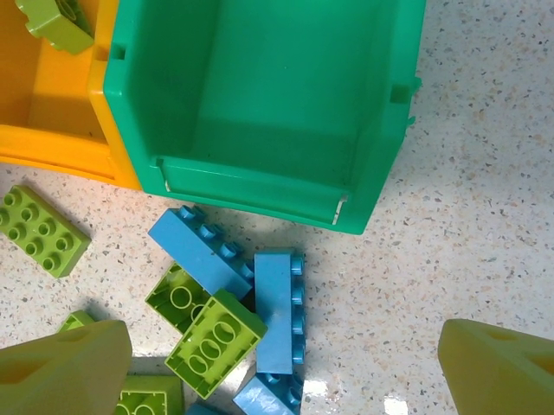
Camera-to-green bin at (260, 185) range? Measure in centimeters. roughly 16.8cm
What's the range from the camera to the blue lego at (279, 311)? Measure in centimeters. roughly 17.7cm
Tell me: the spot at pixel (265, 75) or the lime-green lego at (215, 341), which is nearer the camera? the lime-green lego at (215, 341)
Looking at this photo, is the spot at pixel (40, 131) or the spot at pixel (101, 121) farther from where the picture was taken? the spot at pixel (40, 131)
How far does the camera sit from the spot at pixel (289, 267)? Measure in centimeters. roughly 17.6cm
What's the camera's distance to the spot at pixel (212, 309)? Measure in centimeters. roughly 17.4cm
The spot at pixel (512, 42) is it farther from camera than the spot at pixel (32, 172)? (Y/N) N
